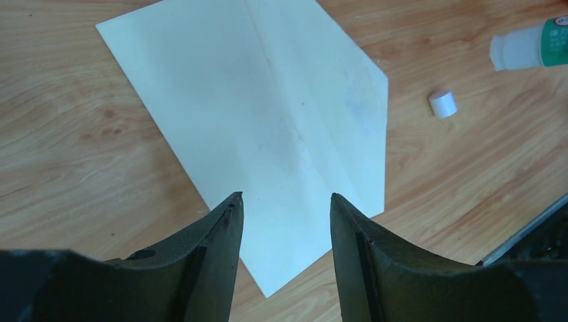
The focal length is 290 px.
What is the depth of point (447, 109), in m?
0.27
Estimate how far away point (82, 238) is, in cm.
17.7
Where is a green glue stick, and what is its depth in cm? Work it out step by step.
Pixel: (533, 47)
Endpoints: (527, 27), (533, 66)
Size in the image = sqrt((533 - 527)**2 + (66 - 27)**2) = 39 px
Physical size ~ 1.7 cm
Depth = focal length * physical size / size in the image = 290 * 1.7 / 39 = 12.6 cm
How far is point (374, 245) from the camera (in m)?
0.08
